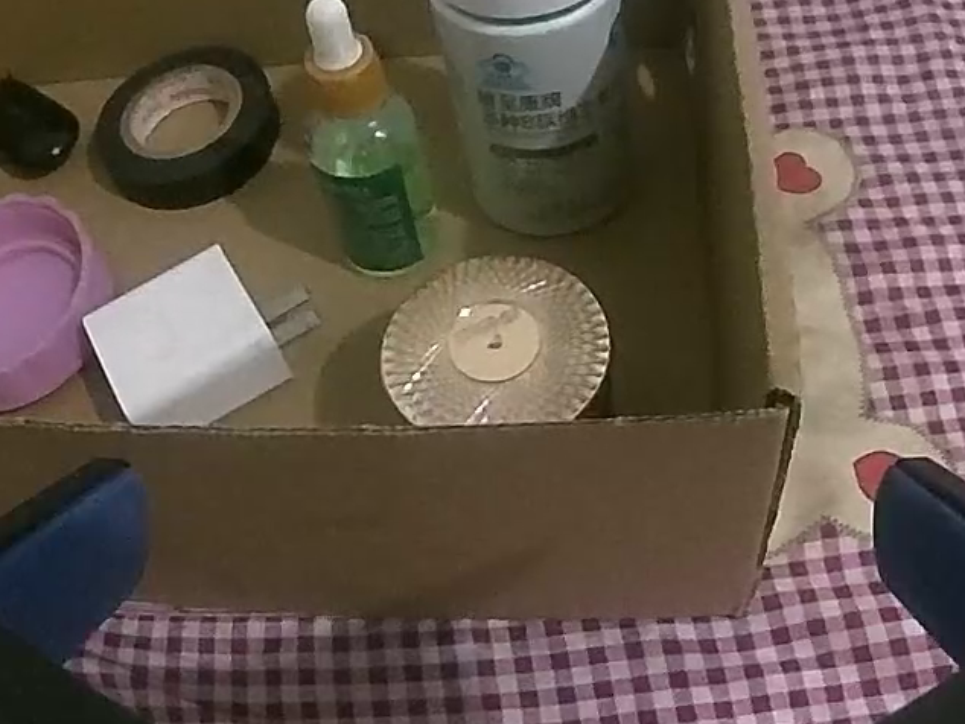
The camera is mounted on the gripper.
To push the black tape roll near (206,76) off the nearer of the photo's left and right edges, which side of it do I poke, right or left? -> right
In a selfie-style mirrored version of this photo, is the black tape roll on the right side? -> yes
